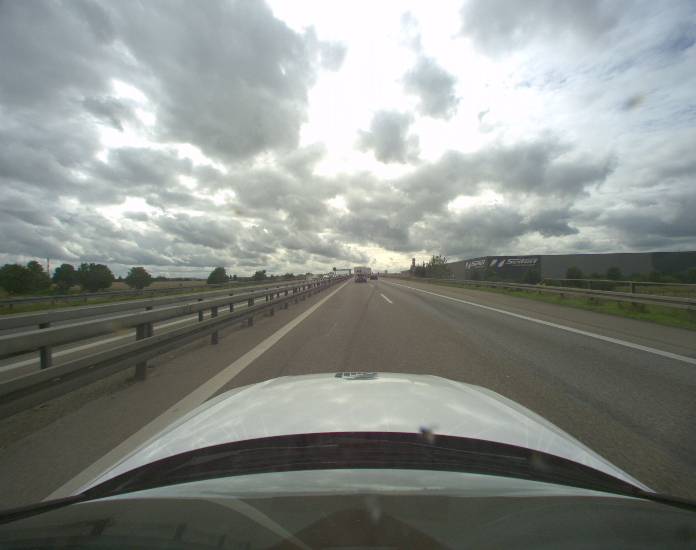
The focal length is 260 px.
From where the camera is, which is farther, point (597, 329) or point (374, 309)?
point (374, 309)

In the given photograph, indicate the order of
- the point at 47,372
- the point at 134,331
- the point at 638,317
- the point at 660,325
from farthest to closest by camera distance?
the point at 638,317, the point at 660,325, the point at 47,372, the point at 134,331

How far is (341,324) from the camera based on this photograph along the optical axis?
7.92m

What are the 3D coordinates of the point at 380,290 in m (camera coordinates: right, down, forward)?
(2.42, 1.50, 22.97)

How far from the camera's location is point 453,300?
1415 centimetres

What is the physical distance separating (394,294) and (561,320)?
10.9m

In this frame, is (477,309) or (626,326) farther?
(477,309)

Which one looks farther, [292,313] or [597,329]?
[292,313]

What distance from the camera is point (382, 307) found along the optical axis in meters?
11.7

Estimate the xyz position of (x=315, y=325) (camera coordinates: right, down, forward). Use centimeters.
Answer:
(-108, 151, 765)

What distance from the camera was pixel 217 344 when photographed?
5.83 metres

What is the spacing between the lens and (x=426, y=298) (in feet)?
51.0

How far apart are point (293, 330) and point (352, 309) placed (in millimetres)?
4405

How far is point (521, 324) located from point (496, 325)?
2.73 feet

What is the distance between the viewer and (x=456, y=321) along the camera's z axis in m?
8.09

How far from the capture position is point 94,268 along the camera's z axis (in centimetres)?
7521

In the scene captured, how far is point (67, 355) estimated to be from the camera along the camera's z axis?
523cm

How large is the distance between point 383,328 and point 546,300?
11211 mm

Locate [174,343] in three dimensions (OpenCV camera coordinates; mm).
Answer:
(-2843, 1096, 4148)

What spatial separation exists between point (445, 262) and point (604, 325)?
55.6 metres

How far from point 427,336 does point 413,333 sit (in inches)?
16.6

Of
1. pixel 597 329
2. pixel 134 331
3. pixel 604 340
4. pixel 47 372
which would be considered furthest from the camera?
pixel 597 329

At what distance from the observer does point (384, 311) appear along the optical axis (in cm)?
1044
